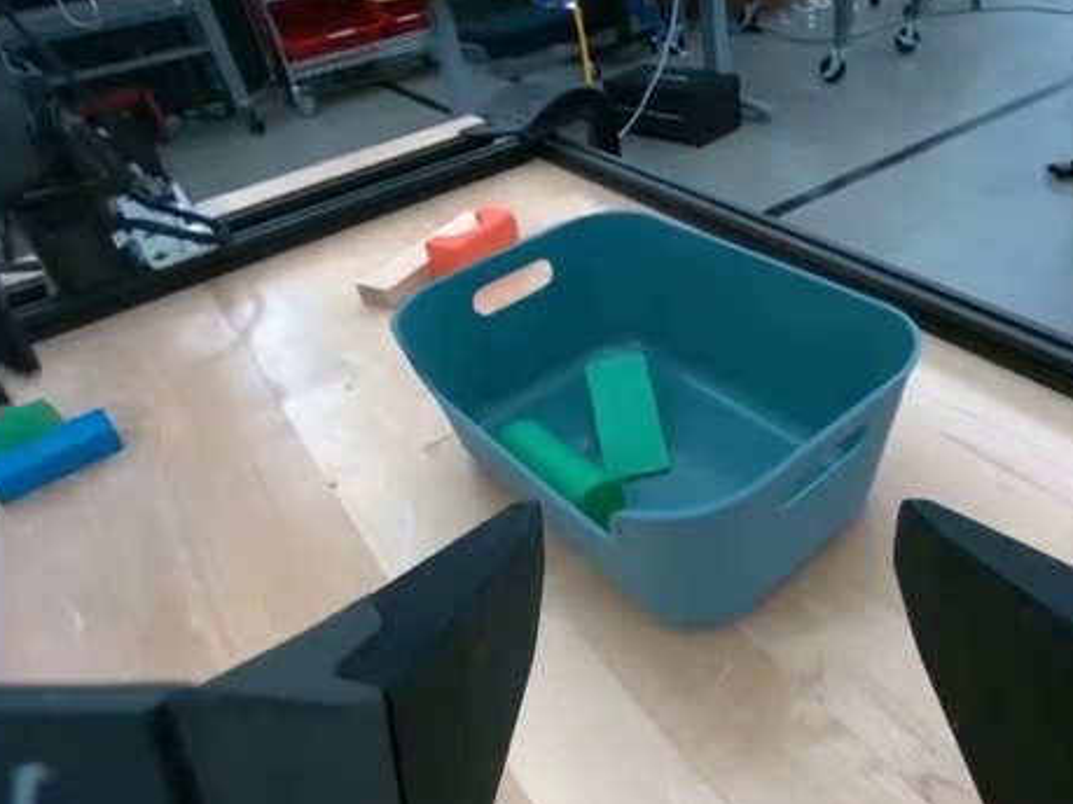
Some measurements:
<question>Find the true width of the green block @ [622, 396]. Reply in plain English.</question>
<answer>The green block @ [622, 396] is approximately 3.0 centimetres in width.</answer>
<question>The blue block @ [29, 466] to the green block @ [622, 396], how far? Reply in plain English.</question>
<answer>The blue block @ [29, 466] and the green block @ [622, 396] sit about 30.6 centimetres from each other.</answer>
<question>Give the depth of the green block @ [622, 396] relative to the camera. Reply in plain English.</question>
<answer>The z-distance from the camera to the green block @ [622, 396] is 36.1 centimetres.</answer>
